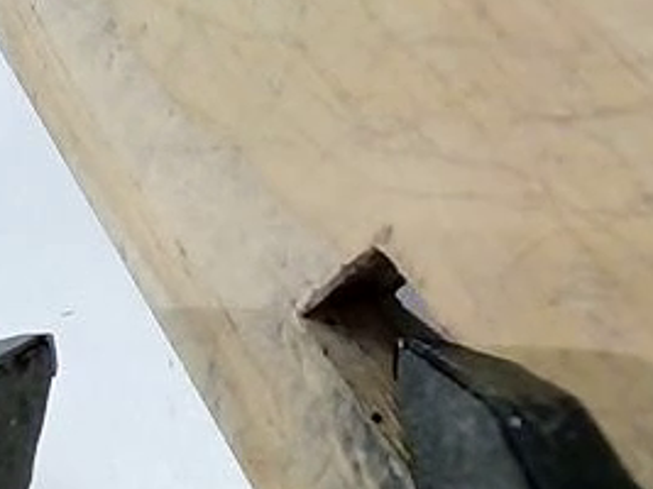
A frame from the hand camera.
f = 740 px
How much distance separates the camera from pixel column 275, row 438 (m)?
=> Around 0.102 meters.
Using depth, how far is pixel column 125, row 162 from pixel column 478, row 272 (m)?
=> Around 0.060 meters.
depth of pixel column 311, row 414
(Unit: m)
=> Around 0.100 meters.
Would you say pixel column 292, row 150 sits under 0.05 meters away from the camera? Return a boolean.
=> False
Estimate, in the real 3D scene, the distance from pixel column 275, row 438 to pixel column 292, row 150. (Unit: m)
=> Around 0.042 meters.
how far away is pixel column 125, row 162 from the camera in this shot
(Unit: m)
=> Around 0.121 meters.
